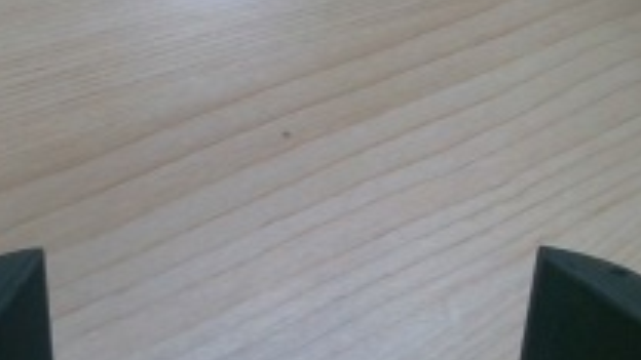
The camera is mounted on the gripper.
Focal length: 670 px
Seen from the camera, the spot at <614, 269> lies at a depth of 3.8 inches.
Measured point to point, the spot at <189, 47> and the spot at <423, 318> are 4.0 inches apart.
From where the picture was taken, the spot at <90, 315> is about 5.6 inches away.
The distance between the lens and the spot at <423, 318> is 6.4 inches.
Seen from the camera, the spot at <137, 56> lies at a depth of 7.5 inches.
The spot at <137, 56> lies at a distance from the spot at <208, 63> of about 0.8 inches.
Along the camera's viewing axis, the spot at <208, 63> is 7.7 inches out.
